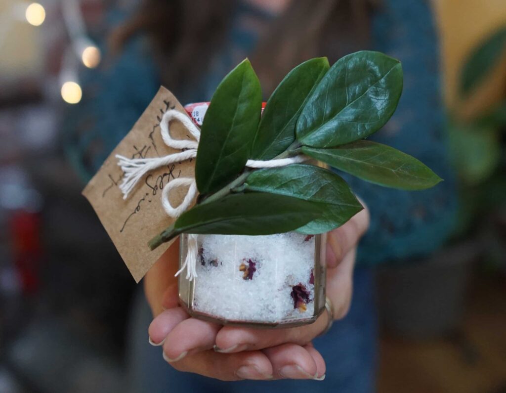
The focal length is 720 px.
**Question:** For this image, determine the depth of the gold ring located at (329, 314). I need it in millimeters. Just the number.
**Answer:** 372

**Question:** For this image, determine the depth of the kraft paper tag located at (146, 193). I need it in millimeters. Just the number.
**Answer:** 328

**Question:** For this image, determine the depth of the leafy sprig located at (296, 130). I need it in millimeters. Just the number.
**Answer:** 303

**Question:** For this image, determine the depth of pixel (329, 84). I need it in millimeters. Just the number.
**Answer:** 300

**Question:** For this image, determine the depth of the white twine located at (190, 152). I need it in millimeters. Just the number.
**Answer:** 312

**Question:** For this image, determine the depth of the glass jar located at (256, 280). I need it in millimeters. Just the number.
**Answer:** 301

